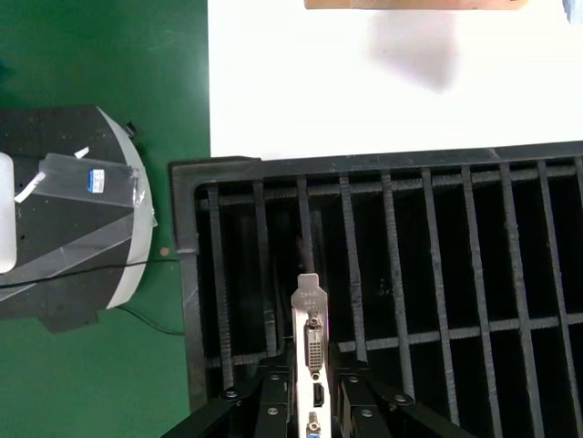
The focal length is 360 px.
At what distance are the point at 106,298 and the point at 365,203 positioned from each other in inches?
29.55

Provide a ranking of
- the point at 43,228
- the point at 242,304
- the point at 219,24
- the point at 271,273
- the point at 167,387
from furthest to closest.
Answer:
the point at 167,387, the point at 43,228, the point at 219,24, the point at 242,304, the point at 271,273

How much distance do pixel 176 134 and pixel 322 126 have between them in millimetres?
753

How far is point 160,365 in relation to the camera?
41.59 inches

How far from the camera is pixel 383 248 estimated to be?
34.5 cm

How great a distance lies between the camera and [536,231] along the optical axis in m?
0.348

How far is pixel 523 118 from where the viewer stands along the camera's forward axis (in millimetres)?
479

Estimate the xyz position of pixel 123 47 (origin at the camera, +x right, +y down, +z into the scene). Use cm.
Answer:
(-52.2, -53.2, 108.7)

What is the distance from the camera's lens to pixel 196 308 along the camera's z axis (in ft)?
0.944

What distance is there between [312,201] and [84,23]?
1152 millimetres

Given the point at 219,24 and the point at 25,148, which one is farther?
the point at 25,148

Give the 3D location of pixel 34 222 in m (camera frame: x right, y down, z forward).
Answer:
(-0.621, 0.002, 0.846)

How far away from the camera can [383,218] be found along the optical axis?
33.4 centimetres

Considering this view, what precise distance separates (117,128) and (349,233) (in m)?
0.818

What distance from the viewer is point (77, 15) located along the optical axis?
1.085 meters

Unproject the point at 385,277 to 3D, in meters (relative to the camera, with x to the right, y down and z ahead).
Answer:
(0.088, 0.054, 0.342)

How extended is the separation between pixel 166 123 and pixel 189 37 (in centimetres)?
28.1

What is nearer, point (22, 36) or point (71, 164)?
point (71, 164)

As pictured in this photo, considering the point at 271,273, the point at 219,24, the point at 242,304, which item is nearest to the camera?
the point at 271,273

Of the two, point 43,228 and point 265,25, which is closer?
point 265,25

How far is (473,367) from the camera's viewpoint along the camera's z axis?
0.336 m

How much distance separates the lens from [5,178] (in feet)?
2.723

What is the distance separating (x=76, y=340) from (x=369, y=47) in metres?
1.097
